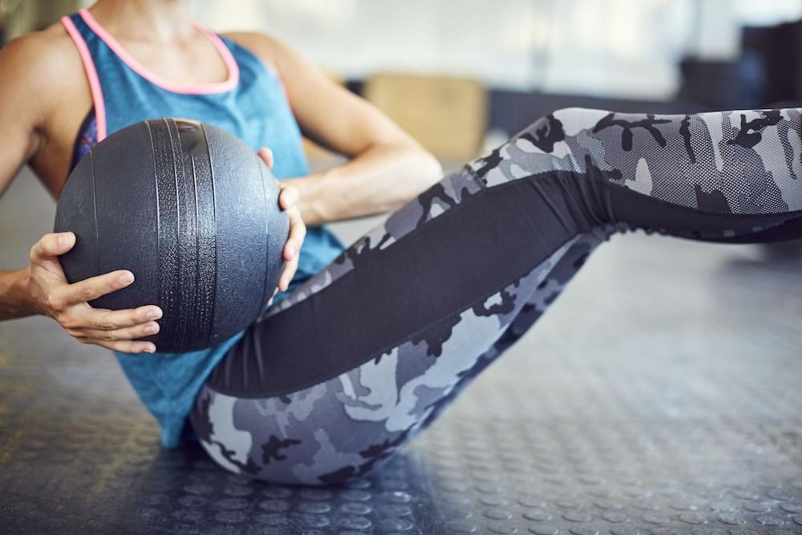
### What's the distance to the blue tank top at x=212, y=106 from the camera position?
152 centimetres

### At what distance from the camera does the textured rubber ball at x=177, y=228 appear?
127 centimetres

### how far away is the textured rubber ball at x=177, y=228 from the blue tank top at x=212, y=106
29 centimetres

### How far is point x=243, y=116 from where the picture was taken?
154 centimetres

